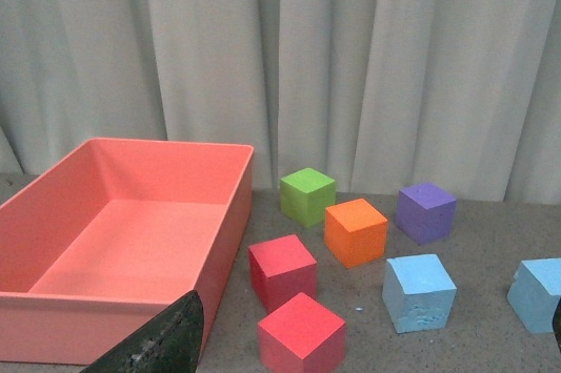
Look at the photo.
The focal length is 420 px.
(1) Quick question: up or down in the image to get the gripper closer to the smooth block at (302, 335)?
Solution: Down.
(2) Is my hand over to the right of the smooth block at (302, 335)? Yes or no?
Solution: Yes.
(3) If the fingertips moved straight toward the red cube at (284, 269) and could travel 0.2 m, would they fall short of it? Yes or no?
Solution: Yes.
